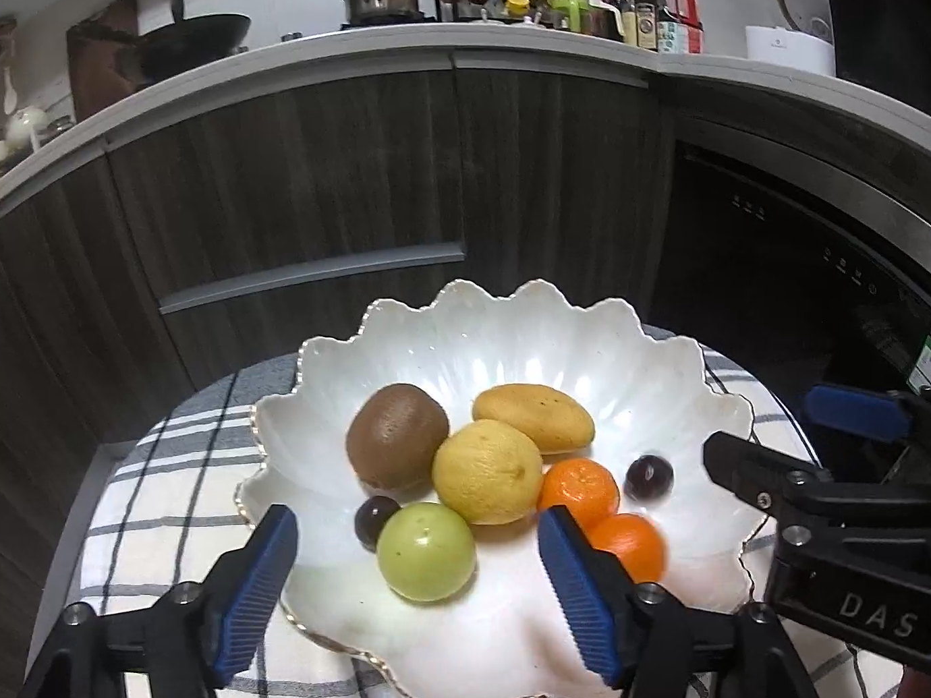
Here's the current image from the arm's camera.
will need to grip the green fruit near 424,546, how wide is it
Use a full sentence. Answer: Measured across, the green fruit near 424,546 comes to 0.046 m.
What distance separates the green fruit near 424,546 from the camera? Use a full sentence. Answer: Measured from the camera, the green fruit near 424,546 is 0.178 m away.
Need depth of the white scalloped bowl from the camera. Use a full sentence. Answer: In this image, the depth of the white scalloped bowl is roughly 0.167 m.
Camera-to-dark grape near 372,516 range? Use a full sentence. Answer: The dark grape near 372,516 sits 0.211 m from the camera.
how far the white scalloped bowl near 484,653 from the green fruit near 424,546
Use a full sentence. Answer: From the white scalloped bowl near 484,653 to the green fruit near 424,546 it is 0.061 m.
